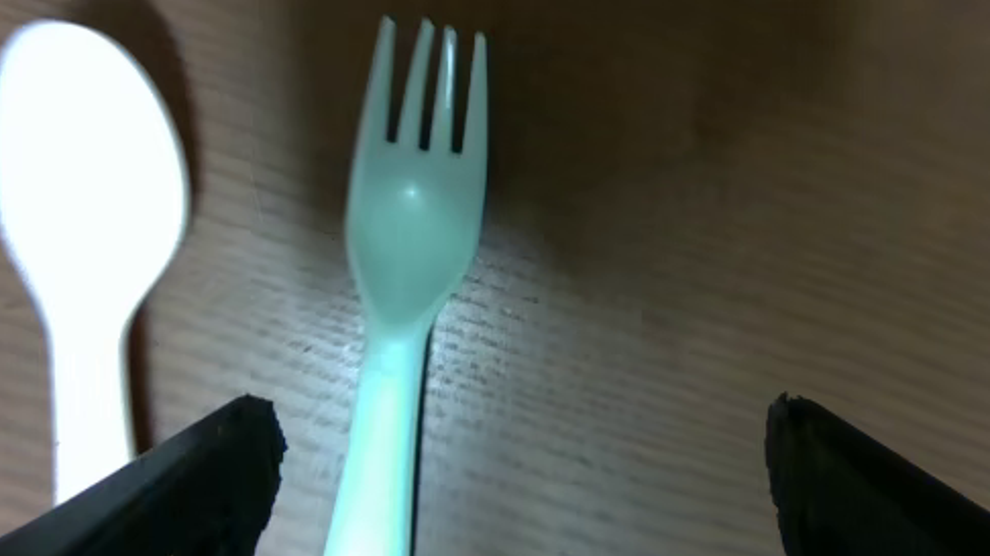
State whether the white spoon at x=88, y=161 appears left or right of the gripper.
Left
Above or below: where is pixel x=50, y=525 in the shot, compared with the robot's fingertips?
Below
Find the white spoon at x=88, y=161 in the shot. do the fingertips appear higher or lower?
Lower
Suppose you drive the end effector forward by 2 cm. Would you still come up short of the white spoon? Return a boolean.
True
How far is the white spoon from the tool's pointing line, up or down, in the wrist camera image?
2.5 cm up
